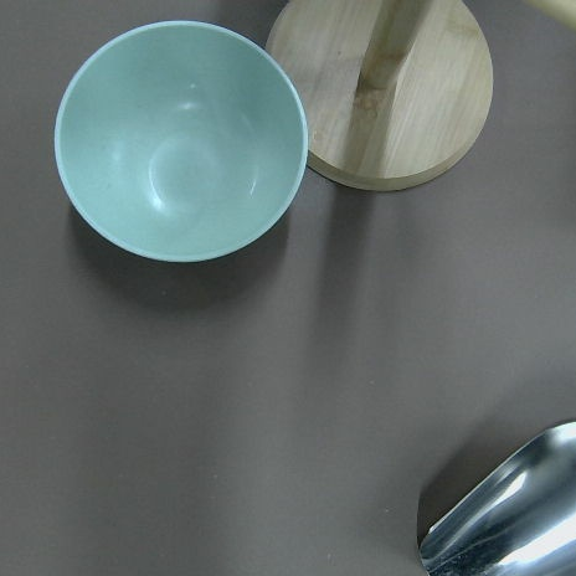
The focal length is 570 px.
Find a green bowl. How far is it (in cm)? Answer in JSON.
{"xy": [179, 135], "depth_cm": 35.7}
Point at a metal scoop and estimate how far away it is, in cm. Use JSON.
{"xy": [558, 509], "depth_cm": 33.4}
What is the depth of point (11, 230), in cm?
35.5
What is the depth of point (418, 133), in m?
0.368
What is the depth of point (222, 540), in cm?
34.3
